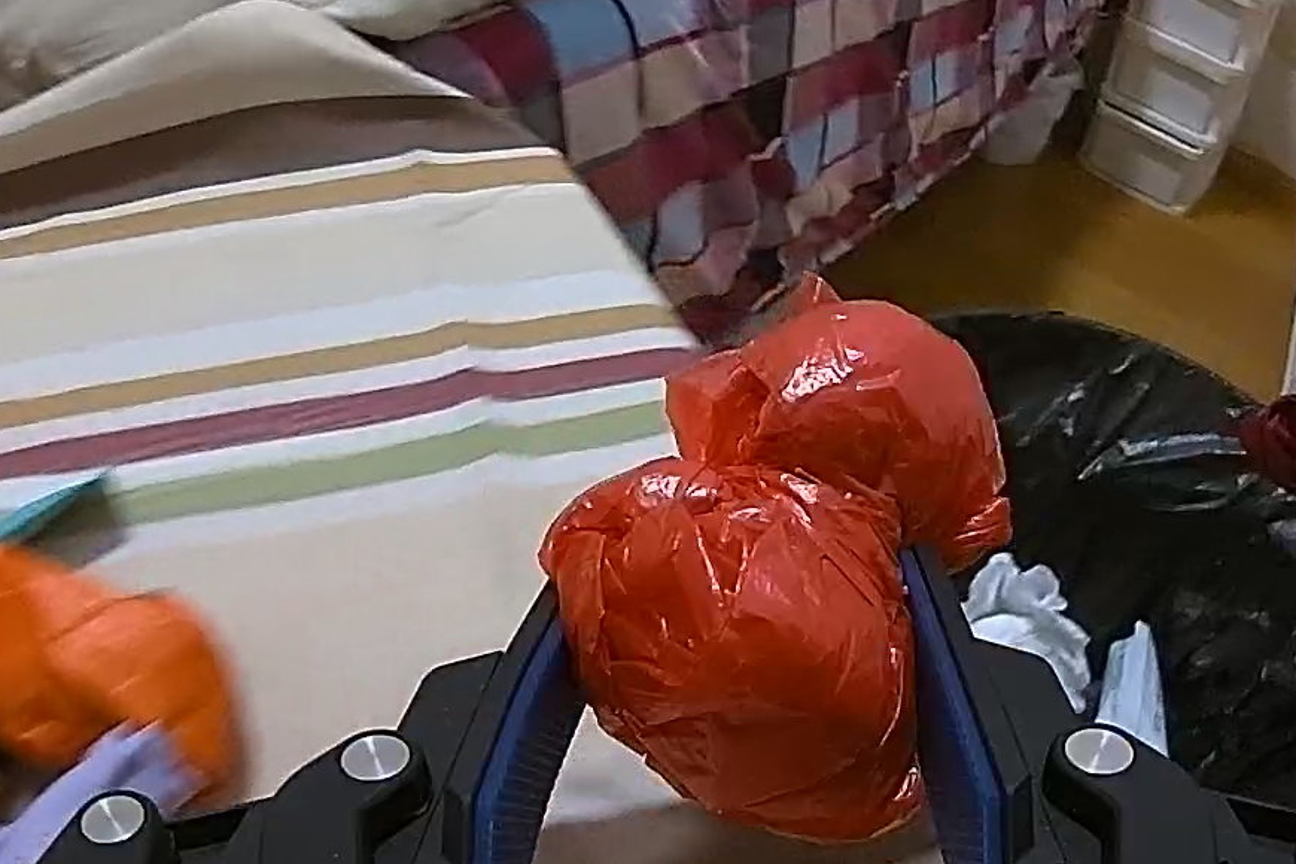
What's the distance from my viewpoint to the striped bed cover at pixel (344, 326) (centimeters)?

Close to 24.1 centimeters.

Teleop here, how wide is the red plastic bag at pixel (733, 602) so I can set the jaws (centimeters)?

Something like 3.8 centimeters.

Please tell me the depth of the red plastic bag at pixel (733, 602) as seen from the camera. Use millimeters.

The camera is 92 millimeters from the red plastic bag at pixel (733, 602).

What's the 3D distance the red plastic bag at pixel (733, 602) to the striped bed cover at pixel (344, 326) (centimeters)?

Roughly 18.8 centimeters.

